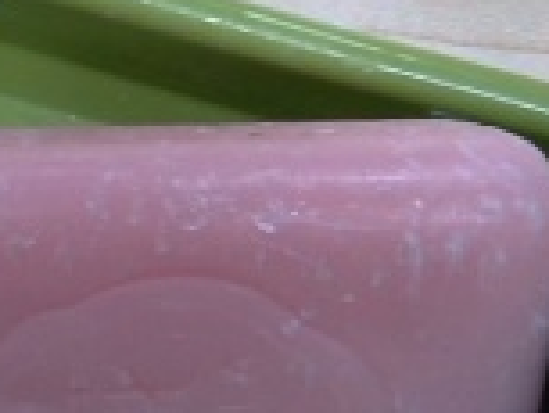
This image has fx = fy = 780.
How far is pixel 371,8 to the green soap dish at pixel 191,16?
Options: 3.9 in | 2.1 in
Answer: 2.1 in
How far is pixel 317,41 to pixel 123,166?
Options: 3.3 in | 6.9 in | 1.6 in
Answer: 1.6 in
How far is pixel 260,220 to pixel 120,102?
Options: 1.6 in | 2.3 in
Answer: 2.3 in
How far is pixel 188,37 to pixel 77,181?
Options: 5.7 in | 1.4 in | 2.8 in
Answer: 1.4 in
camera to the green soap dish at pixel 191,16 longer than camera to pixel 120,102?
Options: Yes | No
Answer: No
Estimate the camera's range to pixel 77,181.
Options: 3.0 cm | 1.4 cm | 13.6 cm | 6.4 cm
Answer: 6.4 cm
